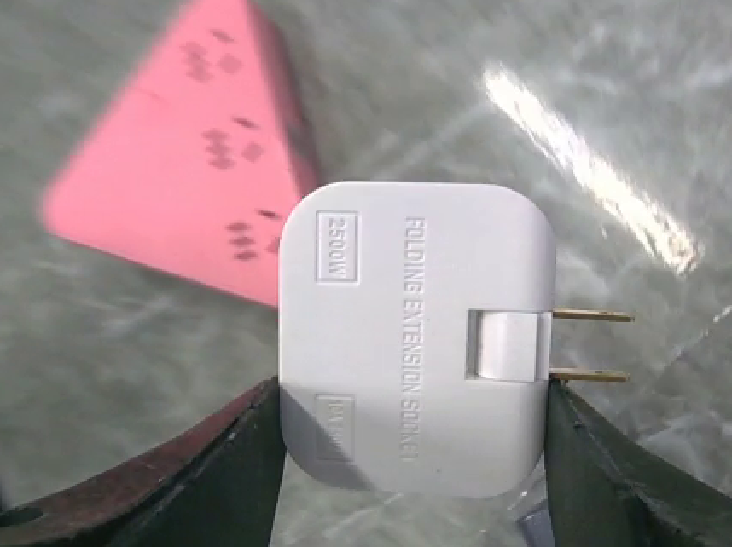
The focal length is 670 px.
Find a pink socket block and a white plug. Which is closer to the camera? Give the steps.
Pink socket block: at (183, 183), depth ≈ 28.2 cm
White plug: at (418, 314), depth ≈ 13.4 cm
Depths: 13.4 < 28.2
Answer: white plug
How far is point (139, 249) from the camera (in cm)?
28.3
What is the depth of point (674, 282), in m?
0.25
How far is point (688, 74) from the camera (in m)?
0.25
